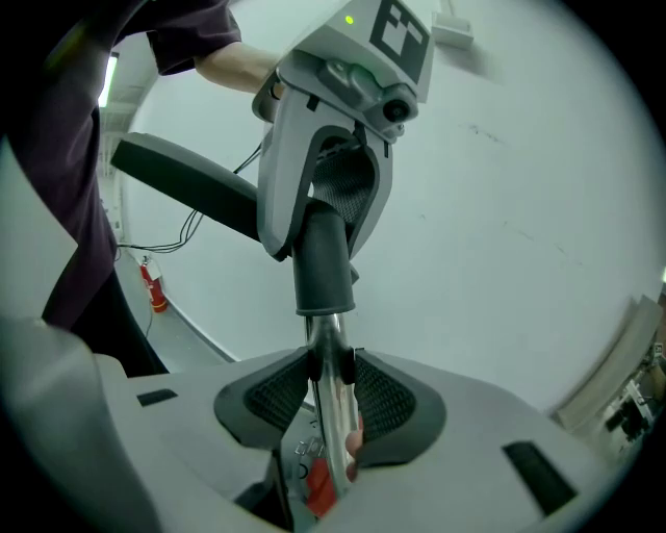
[request] Depth to pixel x=438, y=176, please.
1: 0.411 m
2: 0.218 m
3: 0.773 m
4: 1.456 m
[reply] 2
[request] Depth to pixel x=451, y=274, please.
1: 0.264 m
2: 1.020 m
3: 0.519 m
[reply] 1
[request] Depth to pixel x=263, y=234, please.
1: 0.044 m
2: 0.084 m
3: 0.158 m
[reply] 2
[request] Depth to pixel x=212, y=175, please.
1: 0.064 m
2: 0.113 m
3: 0.355 m
4: 0.200 m
[reply] 1
[request] Depth to pixel x=431, y=282, please.
1: 0.167 m
2: 0.058 m
3: 0.285 m
4: 0.098 m
[reply] 3
[request] Depth to pixel x=384, y=140, please.
1: 0.108 m
2: 0.069 m
[reply] 1
